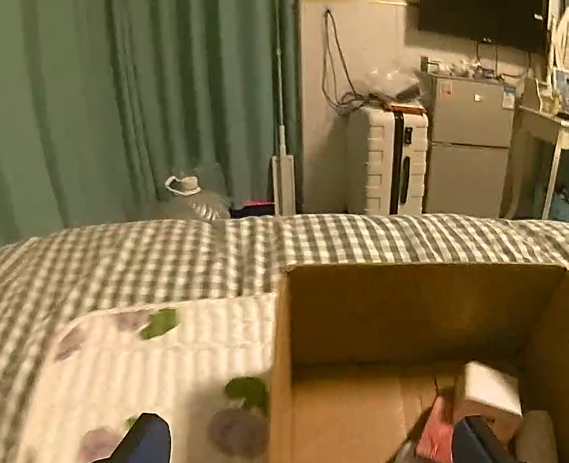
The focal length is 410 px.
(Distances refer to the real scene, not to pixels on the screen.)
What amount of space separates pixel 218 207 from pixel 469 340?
1338 millimetres

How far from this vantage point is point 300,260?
0.45 metres

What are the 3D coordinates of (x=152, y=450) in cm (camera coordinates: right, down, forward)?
(-3.6, 5.6, 9.4)

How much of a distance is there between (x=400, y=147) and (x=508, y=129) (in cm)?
54.7

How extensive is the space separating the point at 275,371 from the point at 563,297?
23.0cm

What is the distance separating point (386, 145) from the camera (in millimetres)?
1664

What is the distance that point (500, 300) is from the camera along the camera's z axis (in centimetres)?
28.1

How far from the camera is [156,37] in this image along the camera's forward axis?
1.89 m

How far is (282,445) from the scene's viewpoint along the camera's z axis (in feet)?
0.65

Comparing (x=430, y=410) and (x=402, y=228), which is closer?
(x=430, y=410)

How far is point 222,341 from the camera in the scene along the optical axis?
0.35 metres

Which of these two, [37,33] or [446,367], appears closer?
[446,367]

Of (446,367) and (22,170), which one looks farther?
(22,170)

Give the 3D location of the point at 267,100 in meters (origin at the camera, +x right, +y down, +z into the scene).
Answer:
(-0.095, -0.684, 2.070)

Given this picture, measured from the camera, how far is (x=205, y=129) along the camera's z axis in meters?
2.10

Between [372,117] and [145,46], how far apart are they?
121.1 centimetres

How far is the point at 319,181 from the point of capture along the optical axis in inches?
86.89

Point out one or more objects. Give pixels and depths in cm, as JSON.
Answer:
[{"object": "larger white adapter", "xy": [490, 393], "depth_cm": 25.5}, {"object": "floral quilt", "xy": [138, 386], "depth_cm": 30.4}, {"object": "open cardboard box", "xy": [414, 314], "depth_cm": 29.0}]
